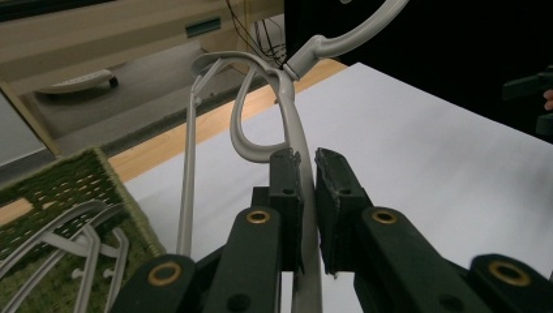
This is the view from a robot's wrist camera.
depth of the basket at pixel (71, 183)
13.2 inches
Estimate depth: the spot at pixel (56, 138).
55.4 inches
How far away does the spot at pixel (31, 90) sit from the point where this was shot?
45.1 inches
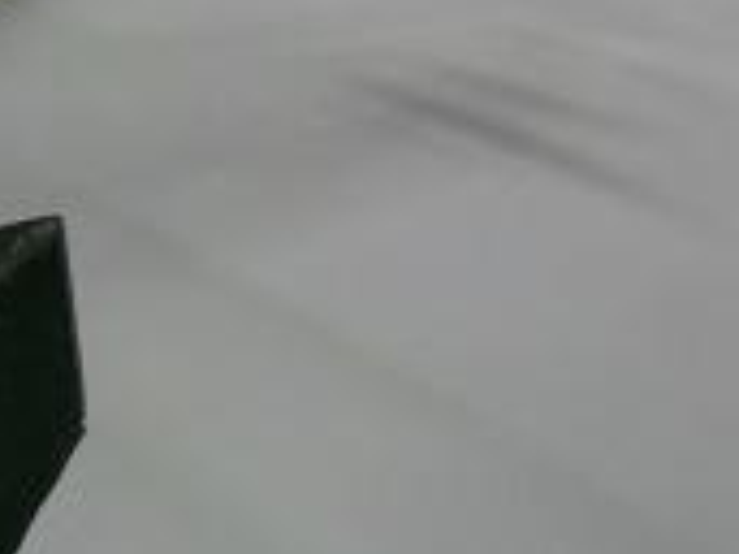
depth of the spot at pixel (572, 140)
12.6 inches
Estimate depth: the spot at pixel (71, 2).
17.8 inches
How far away does the spot at pixel (559, 253) sit from the point where this was shot?
11.2 inches
